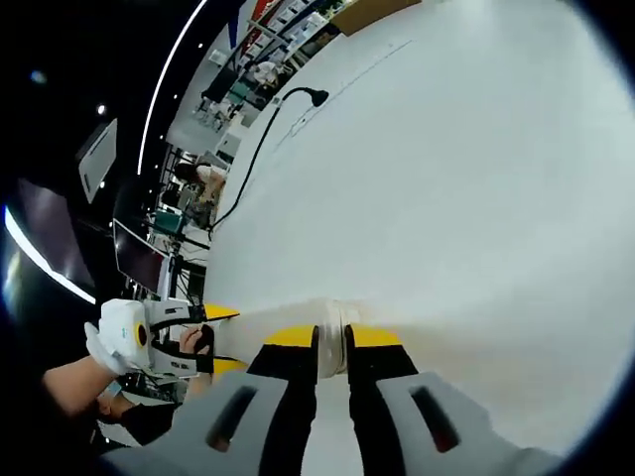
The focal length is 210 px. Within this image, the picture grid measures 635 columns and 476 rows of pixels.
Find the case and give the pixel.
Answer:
(288, 319)

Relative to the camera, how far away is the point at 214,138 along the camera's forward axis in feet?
14.84

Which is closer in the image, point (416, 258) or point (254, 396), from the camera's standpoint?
point (254, 396)

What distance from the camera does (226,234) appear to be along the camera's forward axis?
484mm

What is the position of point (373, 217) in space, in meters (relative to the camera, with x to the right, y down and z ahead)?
(0.038, -0.012, 0.172)

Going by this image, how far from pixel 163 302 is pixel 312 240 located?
0.20 meters

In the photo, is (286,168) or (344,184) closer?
(344,184)

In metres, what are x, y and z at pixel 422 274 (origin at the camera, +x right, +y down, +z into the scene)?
(0.062, 0.028, 0.126)

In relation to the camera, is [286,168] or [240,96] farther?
[240,96]

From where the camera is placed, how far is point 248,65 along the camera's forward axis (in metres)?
3.59

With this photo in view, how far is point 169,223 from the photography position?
4.680 feet

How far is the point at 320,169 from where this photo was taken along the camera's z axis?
0.26 meters

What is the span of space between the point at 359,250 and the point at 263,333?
11.5 cm

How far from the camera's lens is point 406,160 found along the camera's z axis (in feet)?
0.54

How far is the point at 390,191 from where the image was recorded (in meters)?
0.17

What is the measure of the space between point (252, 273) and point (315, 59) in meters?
0.76

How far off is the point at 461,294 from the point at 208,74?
6.40 meters

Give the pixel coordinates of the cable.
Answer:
(263,134)

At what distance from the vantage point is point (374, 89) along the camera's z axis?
237 millimetres
